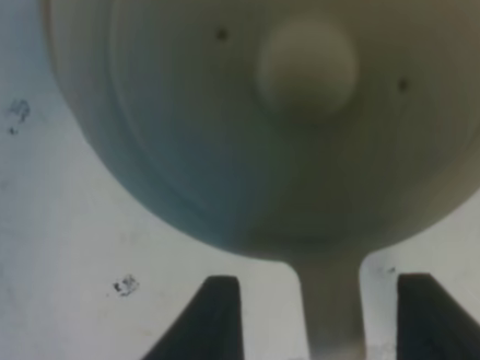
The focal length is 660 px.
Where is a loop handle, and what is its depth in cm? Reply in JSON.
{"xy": [331, 328], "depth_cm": 12.0}
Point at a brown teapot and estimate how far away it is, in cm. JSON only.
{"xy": [306, 71], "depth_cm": 9.4}
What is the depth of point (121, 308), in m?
0.18
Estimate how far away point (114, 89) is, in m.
0.10
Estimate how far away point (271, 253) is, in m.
0.11
